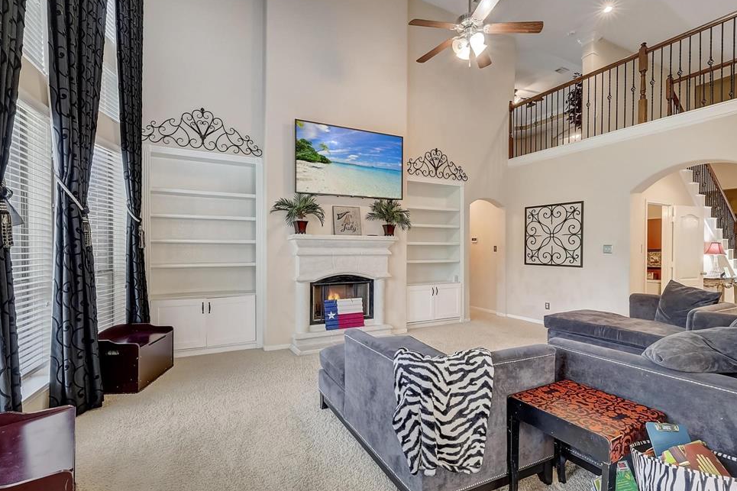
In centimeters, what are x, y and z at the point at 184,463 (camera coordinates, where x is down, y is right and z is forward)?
(128, -108, 203)

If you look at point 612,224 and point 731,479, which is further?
point 612,224

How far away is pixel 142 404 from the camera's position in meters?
2.78

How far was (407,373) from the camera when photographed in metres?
1.56

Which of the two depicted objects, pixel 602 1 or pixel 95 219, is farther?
pixel 602 1

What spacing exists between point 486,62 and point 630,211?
2877mm

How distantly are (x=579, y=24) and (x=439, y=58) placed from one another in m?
2.57

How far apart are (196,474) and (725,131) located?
235 inches

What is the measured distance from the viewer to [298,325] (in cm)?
447

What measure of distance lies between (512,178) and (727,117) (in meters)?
2.88

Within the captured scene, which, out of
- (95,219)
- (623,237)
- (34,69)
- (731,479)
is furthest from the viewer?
(623,237)

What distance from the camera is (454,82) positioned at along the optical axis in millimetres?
6157

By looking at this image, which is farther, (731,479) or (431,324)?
(431,324)

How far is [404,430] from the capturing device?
1581 millimetres

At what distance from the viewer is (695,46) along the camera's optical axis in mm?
6868

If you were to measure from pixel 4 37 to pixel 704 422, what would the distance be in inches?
152

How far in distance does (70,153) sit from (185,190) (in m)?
1.66

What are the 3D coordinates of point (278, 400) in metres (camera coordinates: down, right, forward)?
(1.29, -0.75, 2.91)

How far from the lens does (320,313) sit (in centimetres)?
477

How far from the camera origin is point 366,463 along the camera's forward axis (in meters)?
2.05

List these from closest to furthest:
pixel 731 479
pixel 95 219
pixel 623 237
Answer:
1. pixel 731 479
2. pixel 95 219
3. pixel 623 237

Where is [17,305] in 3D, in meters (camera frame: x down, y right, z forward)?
(0.40, -2.34, 2.31)

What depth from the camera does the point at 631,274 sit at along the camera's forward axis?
4.95 m
